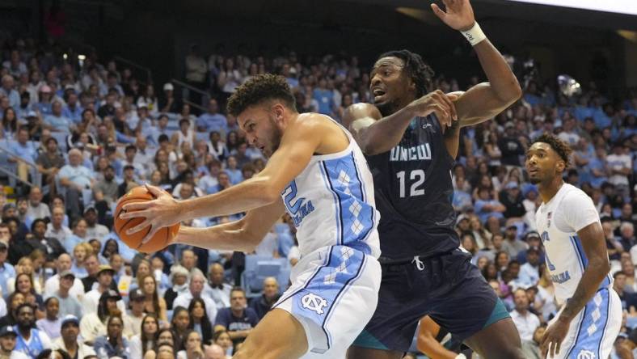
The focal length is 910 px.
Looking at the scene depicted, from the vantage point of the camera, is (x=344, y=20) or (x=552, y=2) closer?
(x=552, y=2)

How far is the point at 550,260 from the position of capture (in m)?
5.69

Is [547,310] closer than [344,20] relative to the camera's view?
Yes

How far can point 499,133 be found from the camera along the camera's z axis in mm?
17891

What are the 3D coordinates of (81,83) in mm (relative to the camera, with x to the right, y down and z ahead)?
(-4068, -1642, 15578)

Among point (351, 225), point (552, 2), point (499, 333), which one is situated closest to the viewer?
point (351, 225)

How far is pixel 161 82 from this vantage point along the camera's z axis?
19.7 meters

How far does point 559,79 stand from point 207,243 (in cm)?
1862

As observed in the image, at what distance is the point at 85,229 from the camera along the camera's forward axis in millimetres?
11141

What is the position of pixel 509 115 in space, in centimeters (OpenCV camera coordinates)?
(401, -135, 1905)

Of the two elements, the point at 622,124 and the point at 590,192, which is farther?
the point at 622,124

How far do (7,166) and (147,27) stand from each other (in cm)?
837

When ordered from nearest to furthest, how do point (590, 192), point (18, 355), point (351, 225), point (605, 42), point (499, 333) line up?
point (351, 225) → point (499, 333) → point (18, 355) → point (590, 192) → point (605, 42)

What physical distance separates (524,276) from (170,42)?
1049cm

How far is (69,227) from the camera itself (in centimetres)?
1155

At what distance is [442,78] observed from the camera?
20.7 metres

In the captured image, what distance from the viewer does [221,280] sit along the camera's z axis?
11148 millimetres

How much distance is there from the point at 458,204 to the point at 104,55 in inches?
365

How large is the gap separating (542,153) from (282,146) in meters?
2.55

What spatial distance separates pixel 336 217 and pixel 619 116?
57.6 feet

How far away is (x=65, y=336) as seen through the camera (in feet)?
29.7

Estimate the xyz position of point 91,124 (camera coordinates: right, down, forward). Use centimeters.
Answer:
(-344, -84, 1379)

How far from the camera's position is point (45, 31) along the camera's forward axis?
18.6 meters
